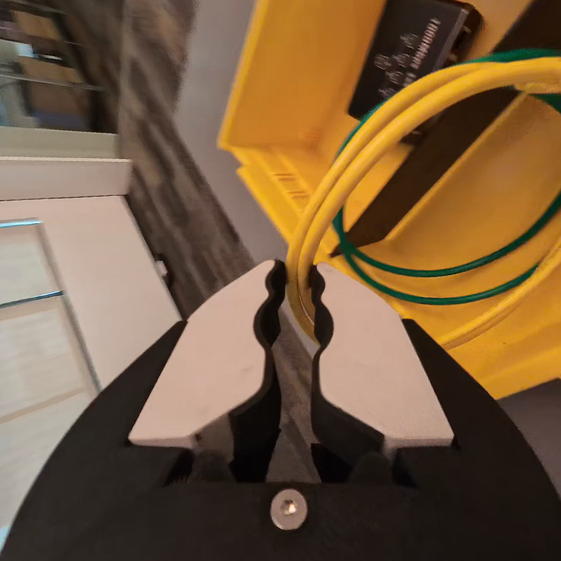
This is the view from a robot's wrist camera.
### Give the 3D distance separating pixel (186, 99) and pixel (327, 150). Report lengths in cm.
31.4 centimeters

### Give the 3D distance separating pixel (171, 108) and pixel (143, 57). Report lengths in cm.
49.3 centimeters

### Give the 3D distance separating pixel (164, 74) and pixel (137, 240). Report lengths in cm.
145.2 centimeters

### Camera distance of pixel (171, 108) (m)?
2.129 meters

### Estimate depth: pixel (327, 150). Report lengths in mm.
326 millimeters

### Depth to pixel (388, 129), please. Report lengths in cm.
9.8 centimeters

